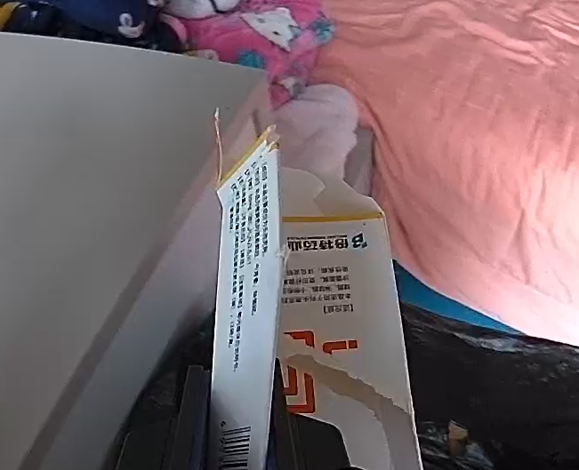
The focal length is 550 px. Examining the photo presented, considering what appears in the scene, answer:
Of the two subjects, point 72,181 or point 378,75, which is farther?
point 378,75

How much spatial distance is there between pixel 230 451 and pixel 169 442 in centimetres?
1.5

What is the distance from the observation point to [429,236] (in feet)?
2.774

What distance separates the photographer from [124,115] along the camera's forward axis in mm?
334

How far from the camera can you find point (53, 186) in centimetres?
30.8

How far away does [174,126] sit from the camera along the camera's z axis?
325 millimetres

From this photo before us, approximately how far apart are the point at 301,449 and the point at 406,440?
5.3 centimetres

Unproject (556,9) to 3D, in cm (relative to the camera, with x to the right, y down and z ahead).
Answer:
(47.7, -39.3, 81.9)

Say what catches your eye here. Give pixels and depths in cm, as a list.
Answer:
- black bag (526, 447): 38.3 cm
- torn carton (305, 358): 13.8 cm

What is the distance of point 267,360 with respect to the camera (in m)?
0.102

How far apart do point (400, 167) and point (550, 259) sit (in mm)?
271

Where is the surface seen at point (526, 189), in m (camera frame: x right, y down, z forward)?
(0.328, -0.063, 0.699)

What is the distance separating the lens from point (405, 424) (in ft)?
0.439

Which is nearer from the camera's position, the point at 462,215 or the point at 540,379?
the point at 540,379

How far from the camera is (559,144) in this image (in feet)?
2.212

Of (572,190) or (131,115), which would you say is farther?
(572,190)

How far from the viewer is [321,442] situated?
92 mm

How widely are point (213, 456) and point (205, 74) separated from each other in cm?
29.2
